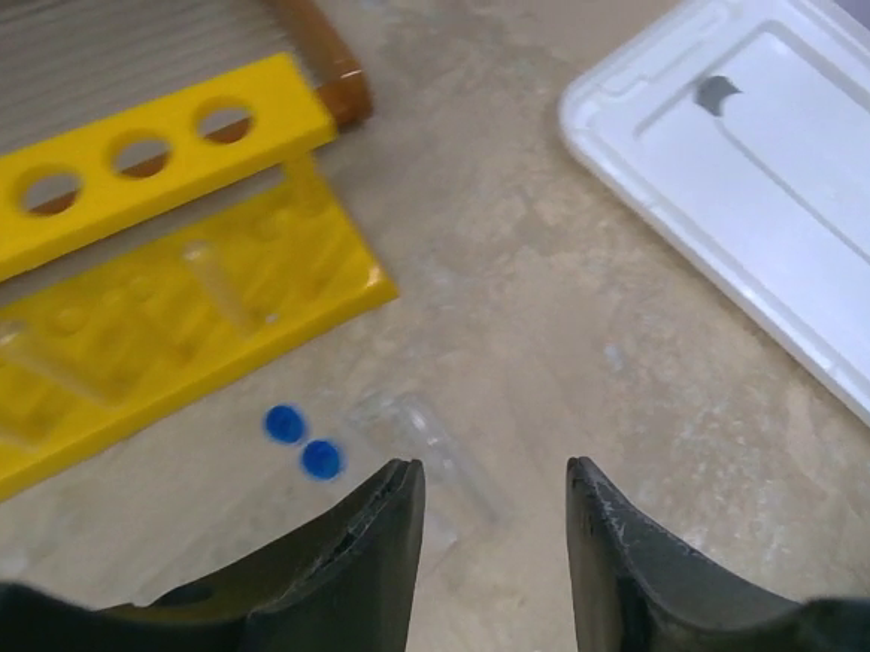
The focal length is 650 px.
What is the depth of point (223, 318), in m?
0.292
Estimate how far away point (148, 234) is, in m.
0.306
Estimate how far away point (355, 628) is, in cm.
8.7
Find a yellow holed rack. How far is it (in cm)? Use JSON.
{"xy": [184, 346], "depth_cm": 28.5}
